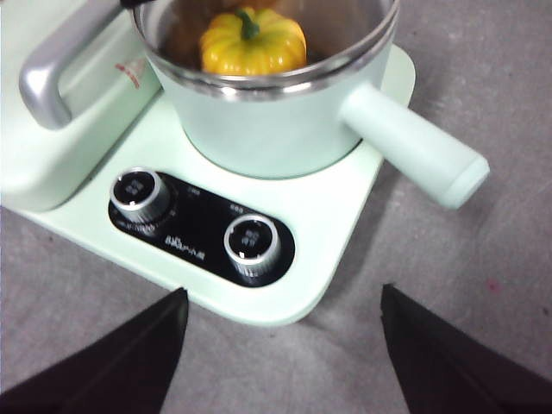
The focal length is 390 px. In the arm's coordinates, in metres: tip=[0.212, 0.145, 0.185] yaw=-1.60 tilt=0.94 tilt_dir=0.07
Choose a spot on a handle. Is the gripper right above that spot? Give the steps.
Handle: pixel (443, 166)
Going straight down, the gripper lands at: (314, 379)
Gap right in the picture ~ 0.074 m
Gap up in the picture ~ 0.080 m
Picture right, in the arm's axes = (cos(yaw), sin(yaw)) = (cos(-1.60), sin(-1.60)) = (-0.029, -1.000)
Picture up, in the arm's axes = (-sin(yaw), cos(yaw)) = (1.000, -0.029)
Move = gap right * picture right + gap up * picture up = 0.074 * (-0.029, -1.000) + 0.080 * (1.000, -0.029) = (0.078, -0.076) m
New position = tip + move = (0.212, 0.145) + (0.078, -0.076) = (0.290, 0.069) m
Length of the move = sqrt(0.078**2 + (-0.076)**2) = 0.109 m
Lined up (within 0.02 m)? 0.109 >= 0.02, so no
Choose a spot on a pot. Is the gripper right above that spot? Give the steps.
Pot: pixel (282, 125)
Going straight down, the gripper lands at: (314, 379)
Gap right in the picture ~ -0.007 m
Gap up in the picture ~ 0.117 m
Picture right, in the arm's axes = (cos(yaw), sin(yaw)) = (cos(-1.60), sin(-1.60)) = (-0.029, -1.000)
Picture up, in the arm's axes = (-sin(yaw), cos(yaw)) = (1.000, -0.029)
Move = gap right * picture right + gap up * picture up = -0.007 * (-0.029, -1.000) + 0.117 * (1.000, -0.029) = (0.117, 0.004) m
New position = tip + move = (0.212, 0.145) + (0.117, 0.004) = (0.329, 0.149) m
Length of the move = sqrt(0.117**2 + 0.004**2) = 0.117 m
Lined up (within 0.02 m)? 0.117 >= 0.02, so no
